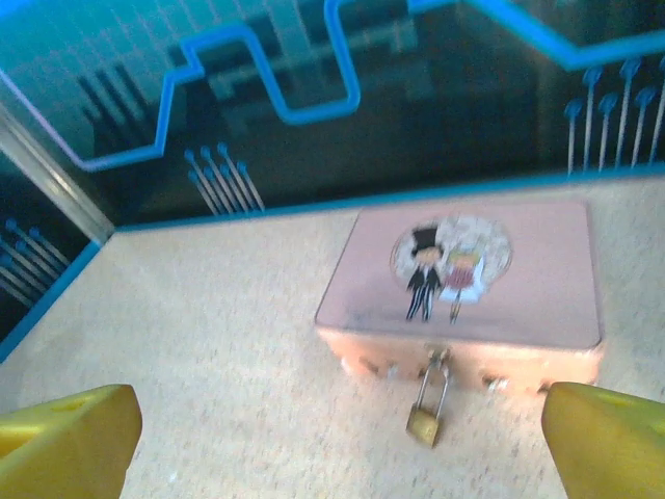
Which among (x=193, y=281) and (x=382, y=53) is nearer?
(x=382, y=53)

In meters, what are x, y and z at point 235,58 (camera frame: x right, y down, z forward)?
(-0.139, -0.274, 0.568)

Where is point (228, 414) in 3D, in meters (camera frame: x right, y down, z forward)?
(-0.120, 0.181, 0.458)

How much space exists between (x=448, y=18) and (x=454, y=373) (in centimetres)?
39.5

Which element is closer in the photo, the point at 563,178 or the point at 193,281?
the point at 563,178

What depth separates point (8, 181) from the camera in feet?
2.515

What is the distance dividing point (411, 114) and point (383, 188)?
0.444ft

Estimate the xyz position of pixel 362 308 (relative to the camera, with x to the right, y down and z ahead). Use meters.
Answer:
(0.027, 0.052, 0.389)

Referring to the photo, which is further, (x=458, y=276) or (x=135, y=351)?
(x=135, y=351)

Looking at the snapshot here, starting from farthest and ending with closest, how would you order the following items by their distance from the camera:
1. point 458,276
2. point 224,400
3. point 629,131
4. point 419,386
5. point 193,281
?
point 193,281 → point 629,131 → point 224,400 → point 419,386 → point 458,276

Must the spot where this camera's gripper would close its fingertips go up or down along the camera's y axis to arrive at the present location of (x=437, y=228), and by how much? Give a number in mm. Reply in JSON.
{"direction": "up", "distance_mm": 62}

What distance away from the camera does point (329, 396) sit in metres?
0.431

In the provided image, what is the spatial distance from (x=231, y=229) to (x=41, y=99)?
1.315 ft

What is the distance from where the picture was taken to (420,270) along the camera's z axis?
0.398 meters

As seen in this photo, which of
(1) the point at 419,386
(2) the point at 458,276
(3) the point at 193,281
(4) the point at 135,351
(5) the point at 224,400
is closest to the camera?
(2) the point at 458,276

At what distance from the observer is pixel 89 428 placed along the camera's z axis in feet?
0.256

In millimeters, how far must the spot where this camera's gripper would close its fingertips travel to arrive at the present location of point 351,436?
332

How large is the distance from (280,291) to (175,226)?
0.372 meters

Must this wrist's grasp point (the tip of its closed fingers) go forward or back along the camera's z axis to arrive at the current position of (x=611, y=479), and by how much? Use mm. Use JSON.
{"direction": "back", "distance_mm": 21}

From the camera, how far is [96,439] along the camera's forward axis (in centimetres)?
8.0

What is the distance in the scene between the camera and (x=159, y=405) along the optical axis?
49.8cm

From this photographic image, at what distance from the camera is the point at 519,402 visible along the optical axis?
363 millimetres

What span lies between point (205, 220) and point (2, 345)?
0.418 m

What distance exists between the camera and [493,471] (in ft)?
1.088

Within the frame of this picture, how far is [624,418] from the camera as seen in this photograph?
0.071m

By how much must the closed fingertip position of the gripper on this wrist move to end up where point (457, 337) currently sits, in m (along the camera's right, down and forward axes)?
(0.100, 0.034, 0.241)

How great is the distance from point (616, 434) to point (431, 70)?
0.520 metres
